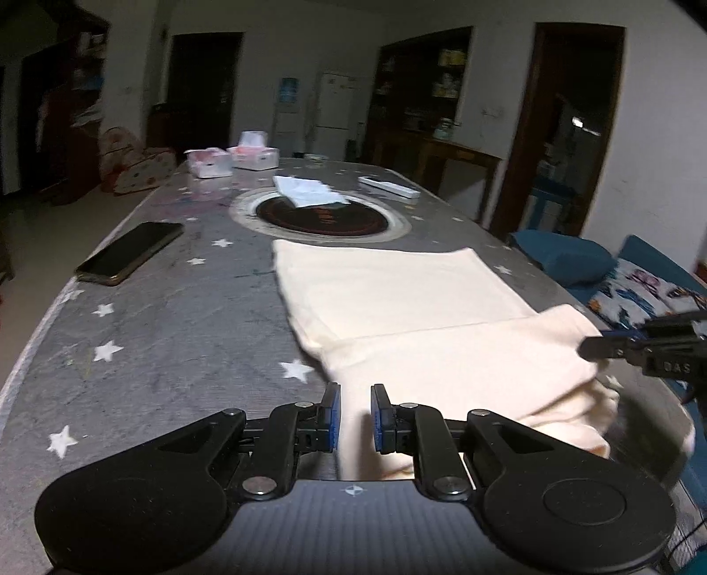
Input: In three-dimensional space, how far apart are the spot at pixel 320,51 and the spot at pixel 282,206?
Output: Approx. 470 cm
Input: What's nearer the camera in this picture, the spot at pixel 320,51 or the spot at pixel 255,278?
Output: The spot at pixel 255,278
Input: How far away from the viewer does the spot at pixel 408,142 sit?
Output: Approx. 218 cm
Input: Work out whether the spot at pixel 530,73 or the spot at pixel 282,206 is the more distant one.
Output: The spot at pixel 530,73
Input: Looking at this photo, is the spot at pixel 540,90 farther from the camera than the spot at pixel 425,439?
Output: Yes
